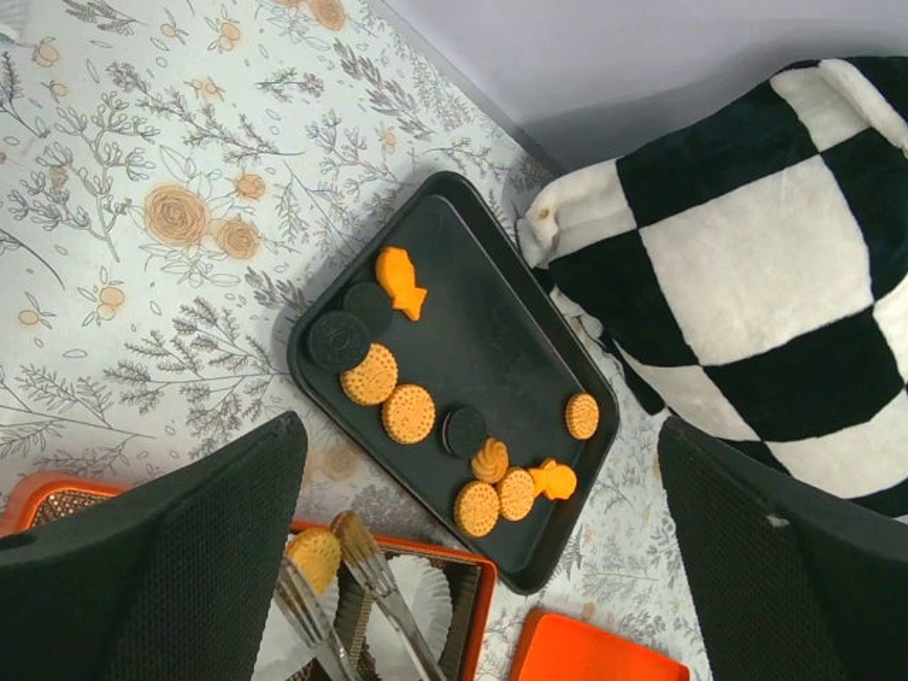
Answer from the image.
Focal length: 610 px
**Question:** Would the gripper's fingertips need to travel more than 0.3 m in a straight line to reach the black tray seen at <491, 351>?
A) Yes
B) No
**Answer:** A

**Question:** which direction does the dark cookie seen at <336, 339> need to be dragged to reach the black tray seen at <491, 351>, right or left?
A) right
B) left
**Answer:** A

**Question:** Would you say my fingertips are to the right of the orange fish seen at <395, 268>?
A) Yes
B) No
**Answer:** A

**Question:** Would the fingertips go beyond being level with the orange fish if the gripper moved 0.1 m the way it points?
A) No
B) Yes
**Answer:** A

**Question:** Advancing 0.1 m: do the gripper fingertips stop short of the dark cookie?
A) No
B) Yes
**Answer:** B

